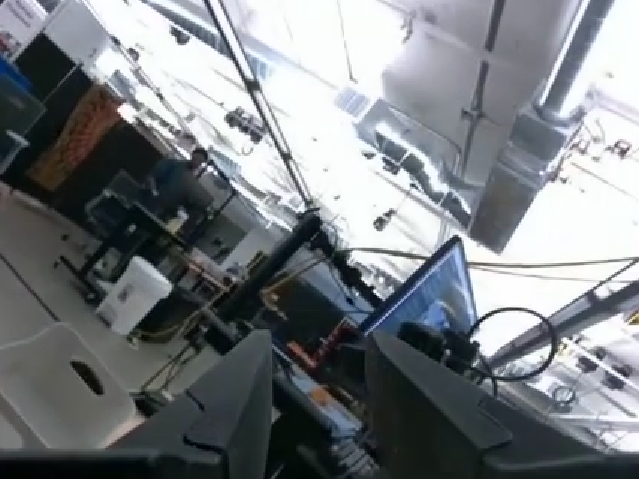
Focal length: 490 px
(1) Is the fingertip distance to the white plastic tub located at [5, 416] shorter than 600 mm? True or false?
Solution: true
